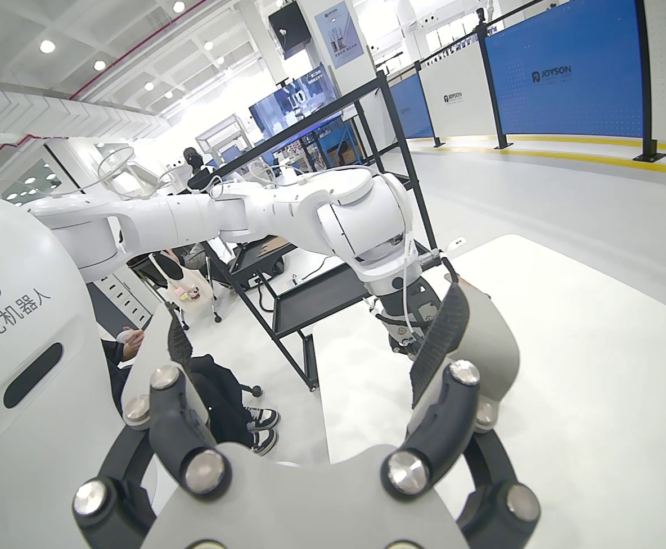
Guess how far the black frame cart at 304,293 is from the lens. I need it in centimetres.
Answer: 135 centimeters.
Which is further into the scene, the point at 331,300 or the point at 26,319?
Answer: The point at 331,300 is the farther one.
Which is further off, the point at 63,150 or the point at 52,239?
Answer: It's the point at 63,150.
The point at 153,98 — depth? I need it in centimetres.
Answer: 484 centimeters.
